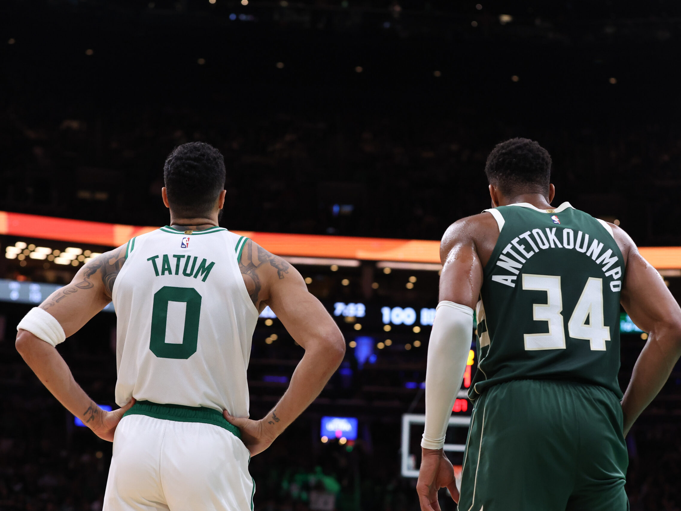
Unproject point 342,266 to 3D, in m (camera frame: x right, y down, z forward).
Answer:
(0.06, 0.29, 20.06)

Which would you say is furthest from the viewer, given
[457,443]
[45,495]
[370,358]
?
[370,358]

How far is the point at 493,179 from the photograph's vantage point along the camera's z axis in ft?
10.6

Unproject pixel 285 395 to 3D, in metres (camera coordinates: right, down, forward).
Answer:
(-0.21, 0.54, 2.86)

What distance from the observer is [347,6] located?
68.1 feet

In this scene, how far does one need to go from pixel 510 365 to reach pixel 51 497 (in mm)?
15071

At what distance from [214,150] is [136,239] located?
49 cm

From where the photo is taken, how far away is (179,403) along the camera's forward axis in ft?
8.89

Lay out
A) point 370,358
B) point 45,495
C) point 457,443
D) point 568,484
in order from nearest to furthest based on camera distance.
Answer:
point 568,484 → point 457,443 → point 45,495 → point 370,358

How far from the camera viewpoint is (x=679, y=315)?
9.83 feet

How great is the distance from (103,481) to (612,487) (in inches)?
615

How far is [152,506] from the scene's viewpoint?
2.63 m

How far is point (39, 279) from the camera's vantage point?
737 inches

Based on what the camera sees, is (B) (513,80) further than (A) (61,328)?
Yes

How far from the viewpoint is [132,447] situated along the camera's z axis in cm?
264

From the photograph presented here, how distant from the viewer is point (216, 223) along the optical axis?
10.1 ft

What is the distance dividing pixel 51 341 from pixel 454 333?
5.08 ft

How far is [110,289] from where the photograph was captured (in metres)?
3.00

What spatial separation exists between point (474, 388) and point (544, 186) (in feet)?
3.05

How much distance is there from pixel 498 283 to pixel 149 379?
4.49 feet

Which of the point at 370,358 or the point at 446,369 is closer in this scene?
the point at 446,369

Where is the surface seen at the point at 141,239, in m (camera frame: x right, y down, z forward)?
(-0.80, -0.06, 2.99)

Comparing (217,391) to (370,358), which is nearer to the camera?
(217,391)
